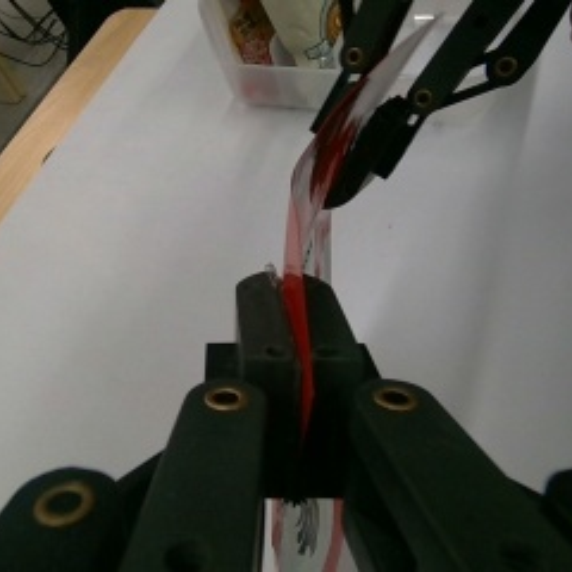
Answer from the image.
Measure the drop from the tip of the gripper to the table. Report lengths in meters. 0.208
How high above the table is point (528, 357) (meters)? 0.000
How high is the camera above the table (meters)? 0.308
